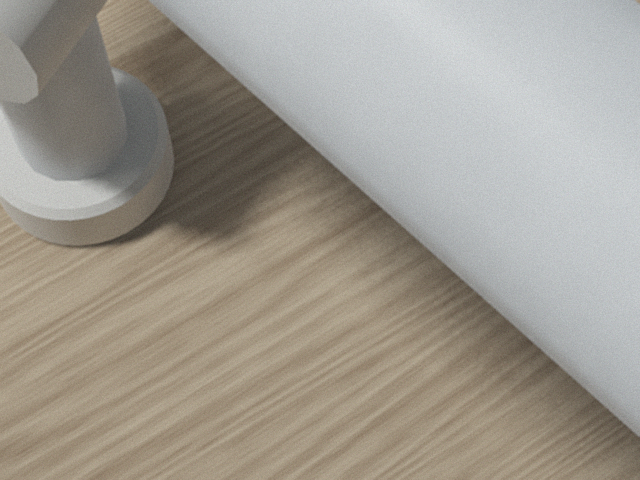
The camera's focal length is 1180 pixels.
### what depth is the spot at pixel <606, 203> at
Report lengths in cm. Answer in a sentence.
The camera sees the spot at pixel <606, 203> at a depth of 17.4 cm.

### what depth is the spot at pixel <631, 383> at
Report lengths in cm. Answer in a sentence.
The camera sees the spot at pixel <631, 383> at a depth of 18.1 cm.

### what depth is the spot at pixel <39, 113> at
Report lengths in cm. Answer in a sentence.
The camera sees the spot at pixel <39, 113> at a depth of 52.9 cm.

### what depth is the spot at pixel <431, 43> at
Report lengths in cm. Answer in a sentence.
The camera sees the spot at pixel <431, 43> at a depth of 18.3 cm.

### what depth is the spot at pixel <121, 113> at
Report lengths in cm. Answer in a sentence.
The camera sees the spot at pixel <121, 113> at a depth of 57.7 cm.

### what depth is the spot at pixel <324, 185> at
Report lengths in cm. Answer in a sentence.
The camera sees the spot at pixel <324, 185> at a depth of 62.0 cm.

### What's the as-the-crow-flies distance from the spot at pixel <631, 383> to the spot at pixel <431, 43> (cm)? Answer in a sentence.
Taking depth into account, the spot at pixel <631, 383> and the spot at pixel <431, 43> are 6.1 cm apart.

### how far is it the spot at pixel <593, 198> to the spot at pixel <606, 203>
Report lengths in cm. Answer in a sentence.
distance from the spot at pixel <593, 198> to the spot at pixel <606, 203> is roughly 0.2 cm

